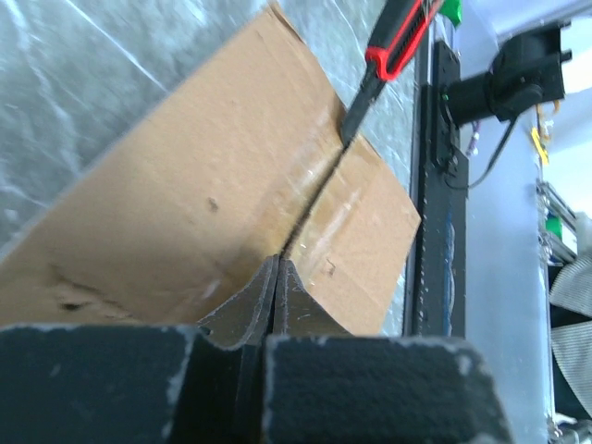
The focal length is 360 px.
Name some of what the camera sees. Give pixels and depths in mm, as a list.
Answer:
- knife (393, 46): 192 mm

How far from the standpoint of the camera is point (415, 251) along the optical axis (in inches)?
17.76

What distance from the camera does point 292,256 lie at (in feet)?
0.53

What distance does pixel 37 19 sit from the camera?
0.643ft

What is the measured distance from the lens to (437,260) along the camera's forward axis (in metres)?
0.47

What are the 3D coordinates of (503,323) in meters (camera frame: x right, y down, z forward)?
(0.355, 0.168, 0.610)

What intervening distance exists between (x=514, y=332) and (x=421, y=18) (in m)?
0.63

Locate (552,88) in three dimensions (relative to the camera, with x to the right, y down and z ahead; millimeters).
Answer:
(293, -154, 406)

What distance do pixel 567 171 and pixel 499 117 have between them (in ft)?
2.67

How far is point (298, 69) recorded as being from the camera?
18.0 centimetres

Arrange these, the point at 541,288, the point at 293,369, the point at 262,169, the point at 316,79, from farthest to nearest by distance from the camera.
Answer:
1. the point at 541,288
2. the point at 316,79
3. the point at 262,169
4. the point at 293,369

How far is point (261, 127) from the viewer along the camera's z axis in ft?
0.53

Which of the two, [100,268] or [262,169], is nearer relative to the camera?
[100,268]

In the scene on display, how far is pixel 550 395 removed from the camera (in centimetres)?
75.8

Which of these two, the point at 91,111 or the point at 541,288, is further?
the point at 541,288

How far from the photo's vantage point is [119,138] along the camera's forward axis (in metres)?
0.22

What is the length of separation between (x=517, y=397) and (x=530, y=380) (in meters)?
0.08

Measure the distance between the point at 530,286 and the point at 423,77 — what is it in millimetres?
503
